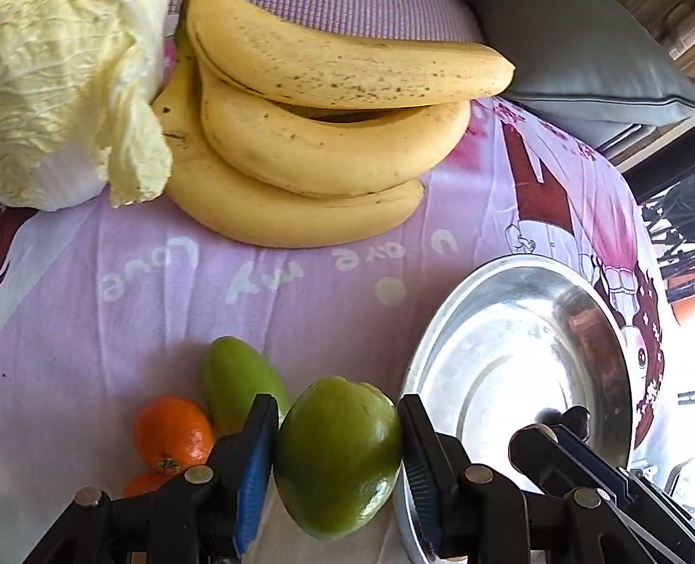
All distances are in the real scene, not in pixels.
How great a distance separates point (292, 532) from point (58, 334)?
15.8cm

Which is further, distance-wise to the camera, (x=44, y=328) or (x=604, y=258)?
(x=604, y=258)

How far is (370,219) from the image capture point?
215 millimetres

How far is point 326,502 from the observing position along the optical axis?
0.297 feet

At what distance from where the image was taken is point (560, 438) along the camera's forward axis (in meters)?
0.15

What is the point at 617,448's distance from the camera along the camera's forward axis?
0.23 metres

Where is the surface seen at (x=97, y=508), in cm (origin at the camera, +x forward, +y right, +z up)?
(5.7, -5.5, -4.9)

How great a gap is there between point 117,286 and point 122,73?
11.2 cm

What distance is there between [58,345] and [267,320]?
0.374 feet

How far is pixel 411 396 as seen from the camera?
4.54 inches

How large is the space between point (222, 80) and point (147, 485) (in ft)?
0.60

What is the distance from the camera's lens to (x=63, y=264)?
0.16 m

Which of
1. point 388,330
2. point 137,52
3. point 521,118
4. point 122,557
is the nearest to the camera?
point 122,557

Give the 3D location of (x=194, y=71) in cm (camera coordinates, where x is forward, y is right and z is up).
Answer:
(14.8, -7.2, 10.3)

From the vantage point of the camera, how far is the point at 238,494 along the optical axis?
0.07 meters

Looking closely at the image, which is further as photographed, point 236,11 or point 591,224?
point 591,224

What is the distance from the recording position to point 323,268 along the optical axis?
0.697ft
